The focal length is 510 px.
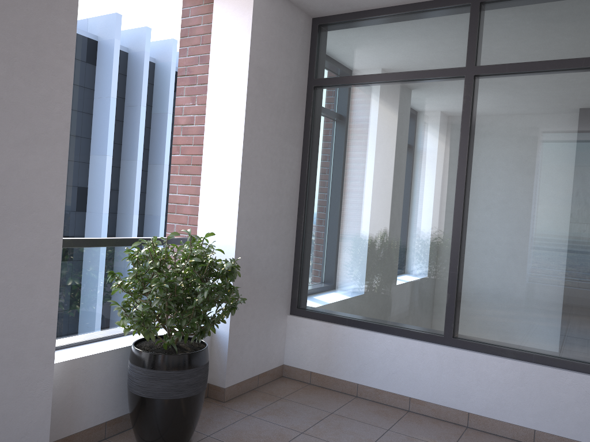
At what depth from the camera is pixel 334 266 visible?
398 centimetres

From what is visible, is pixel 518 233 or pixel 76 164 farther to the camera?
pixel 76 164

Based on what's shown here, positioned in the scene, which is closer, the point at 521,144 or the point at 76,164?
the point at 521,144

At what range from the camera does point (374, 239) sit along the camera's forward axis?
12.5 feet

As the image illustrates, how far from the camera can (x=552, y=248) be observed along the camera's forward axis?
3204mm

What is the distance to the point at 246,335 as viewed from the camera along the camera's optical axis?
12.0 feet

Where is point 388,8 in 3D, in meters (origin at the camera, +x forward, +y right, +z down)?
(3.77, 0.69, -1.57)

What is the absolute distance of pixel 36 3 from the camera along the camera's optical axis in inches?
85.1

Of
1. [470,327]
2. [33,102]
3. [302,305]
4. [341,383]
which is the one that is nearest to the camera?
[33,102]

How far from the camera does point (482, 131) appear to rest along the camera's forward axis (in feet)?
11.3

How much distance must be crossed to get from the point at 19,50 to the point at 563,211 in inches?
121

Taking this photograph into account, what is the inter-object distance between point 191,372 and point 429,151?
2180mm

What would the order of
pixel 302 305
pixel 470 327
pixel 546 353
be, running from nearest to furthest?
pixel 546 353 → pixel 470 327 → pixel 302 305

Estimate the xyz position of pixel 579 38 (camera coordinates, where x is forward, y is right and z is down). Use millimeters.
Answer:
(3151, 1753, -1124)

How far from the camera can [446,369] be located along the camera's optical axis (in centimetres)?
346

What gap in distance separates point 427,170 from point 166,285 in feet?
6.68

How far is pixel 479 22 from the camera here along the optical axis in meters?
3.46

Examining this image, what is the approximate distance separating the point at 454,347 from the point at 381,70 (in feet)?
6.77

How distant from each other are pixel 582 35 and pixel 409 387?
2542 millimetres

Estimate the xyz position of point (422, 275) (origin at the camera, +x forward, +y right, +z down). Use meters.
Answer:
(3.62, 0.90, 0.39)

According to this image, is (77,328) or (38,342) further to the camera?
(77,328)

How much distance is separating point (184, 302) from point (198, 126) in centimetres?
148

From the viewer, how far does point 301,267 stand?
4131 millimetres
